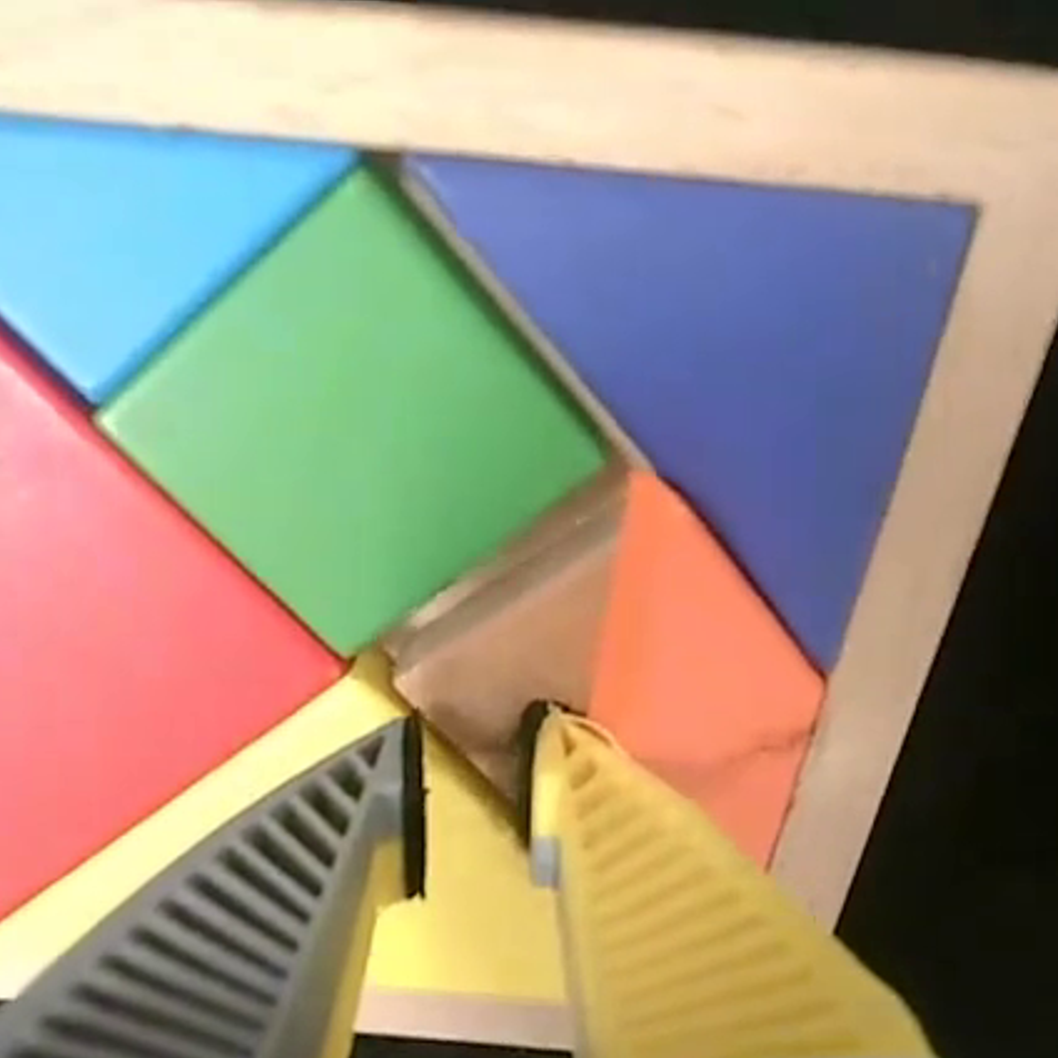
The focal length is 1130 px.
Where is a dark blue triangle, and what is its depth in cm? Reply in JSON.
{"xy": [772, 348], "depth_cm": 10.4}
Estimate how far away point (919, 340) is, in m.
0.10
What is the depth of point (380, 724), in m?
0.12
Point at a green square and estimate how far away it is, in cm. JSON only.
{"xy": [353, 410], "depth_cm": 10.8}
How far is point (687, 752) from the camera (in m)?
0.13
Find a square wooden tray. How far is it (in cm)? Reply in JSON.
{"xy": [450, 93], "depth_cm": 9.5}
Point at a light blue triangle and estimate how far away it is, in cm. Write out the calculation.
Position in the image: (76, 208)
Edges: (50, 366), (73, 122)
Size in pixels = sqrt((73 - 50)^2 + (366 - 122)^2) = 245 px
Real size ≈ 2.2 cm
Depth = focal length * real size / size in pixels = 1130 * 2.2 / 245 = 10.1 cm
